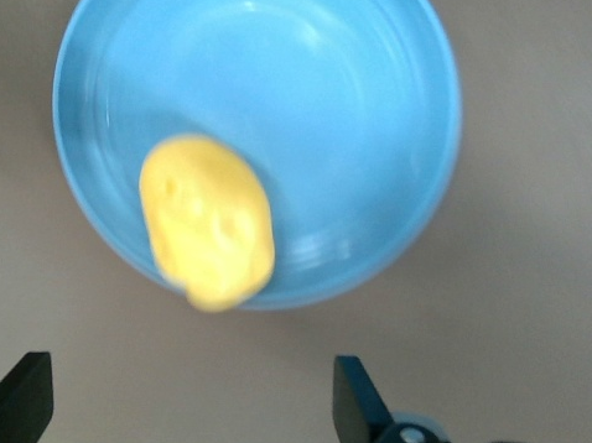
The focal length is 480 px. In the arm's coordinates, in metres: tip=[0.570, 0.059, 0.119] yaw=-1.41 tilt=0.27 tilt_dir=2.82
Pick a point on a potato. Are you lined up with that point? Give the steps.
Potato: at (207, 219)
Where the gripper would land: (223, 262)
Error right in the image ≈ -0.008 m
Error up in the image ≈ 0.021 m
Image right, in the arm's axes = (cos(yaw), sin(yaw)) = (cos(-1.41), sin(-1.41)) = (0.160, -0.987)
Image up, in the arm's axes = (-sin(yaw), cos(yaw)) = (0.987, 0.160)
Move = error right × image right + error up × image up = -0.008 × (0.160, -0.987) + 0.021 × (0.987, 0.160) = (0.019, 0.011) m
Target = tip + move = (0.570, 0.059) + (0.019, 0.011) = (0.589, 0.070) m
Distance to move = √(0.019² + 0.011²) = 0.022 m
Lined up (within 0.02 m)? 0.022 ≥ 0.02, so no
